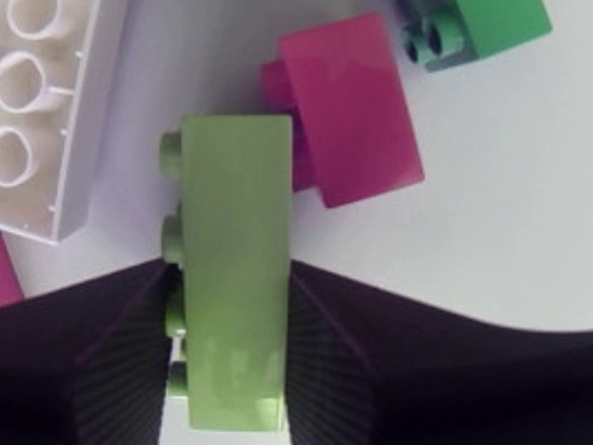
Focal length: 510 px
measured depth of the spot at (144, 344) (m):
0.088
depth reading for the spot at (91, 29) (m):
0.086
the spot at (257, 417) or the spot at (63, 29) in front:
spot at (63, 29)
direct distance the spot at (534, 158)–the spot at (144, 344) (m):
0.102
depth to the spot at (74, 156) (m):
0.095
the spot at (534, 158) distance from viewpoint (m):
0.121
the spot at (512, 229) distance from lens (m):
0.124
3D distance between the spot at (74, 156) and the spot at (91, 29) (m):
0.026
